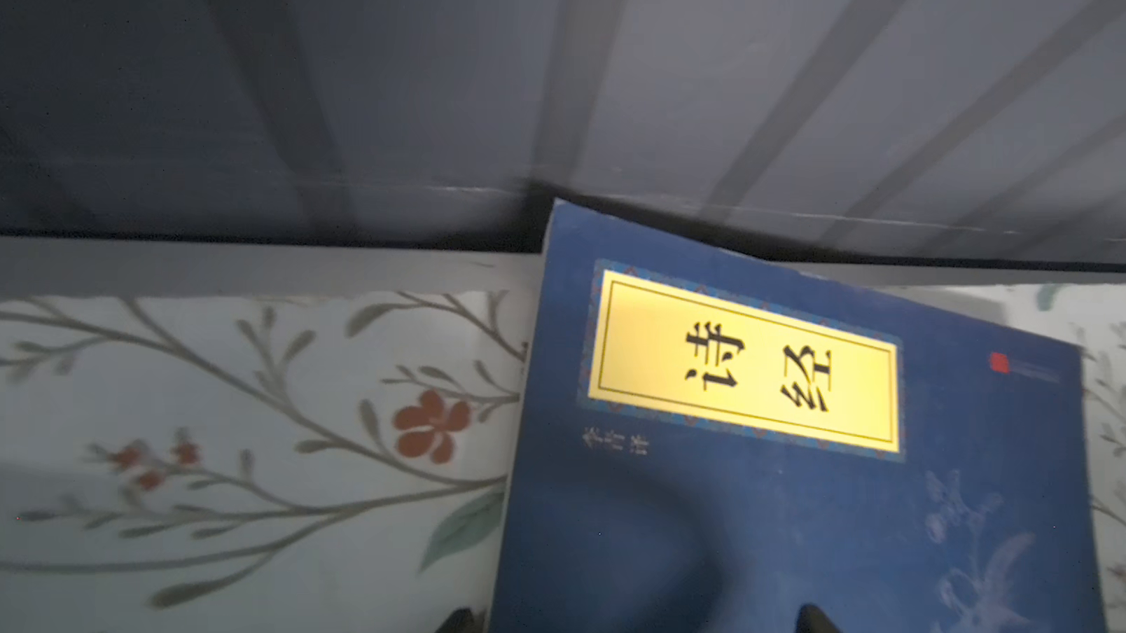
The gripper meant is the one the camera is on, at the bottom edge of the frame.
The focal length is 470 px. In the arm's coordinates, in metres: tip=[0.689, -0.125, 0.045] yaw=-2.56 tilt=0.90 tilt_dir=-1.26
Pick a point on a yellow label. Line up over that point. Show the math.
Yellow label: at (705, 356)
Where the gripper would land: (628, 628)
Error right in the picture ~ 0.018 m
Error up in the picture ~ 0.057 m
Picture right, in the arm's axes = (cos(yaw), sin(yaw)) = (cos(-2.56), sin(-2.56)) = (-0.836, -0.549)
Picture up, in the arm's axes = (-sin(yaw), cos(yaw)) = (0.549, -0.836)
Move = error right * picture right + error up * picture up = 0.018 * (-0.836, -0.549) + 0.057 * (0.549, -0.836) = (0.016, -0.058) m
Goal = tip + move = (0.689, -0.125) + (0.016, -0.058) = (0.705, -0.183) m
Length of the move = sqrt(0.016**2 + (-0.058)**2) = 0.060 m
Lined up before moving (within 0.02 m)? 0.060 >= 0.02, so no
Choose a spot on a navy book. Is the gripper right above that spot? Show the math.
Navy book: at (784, 441)
Where the gripper would land: (628, 628)
Error right in the picture ~ 0.041 m
Error up in the picture ~ 0.039 m
Picture right, in the arm's axes = (cos(yaw), sin(yaw)) = (cos(-2.56), sin(-2.56)) = (-0.836, -0.549)
Picture up, in the arm's axes = (-sin(yaw), cos(yaw)) = (0.549, -0.836)
Move = error right * picture right + error up * picture up = 0.041 * (-0.836, -0.549) + 0.039 * (0.549, -0.836) = (-0.013, -0.055) m
Goal = tip + move = (0.689, -0.125) + (-0.013, -0.055) = (0.676, -0.180) m
Length of the move = sqrt((-0.013)**2 + (-0.055)**2) = 0.057 m
Lined up (within 0.02 m)? 0.057 >= 0.02, so no
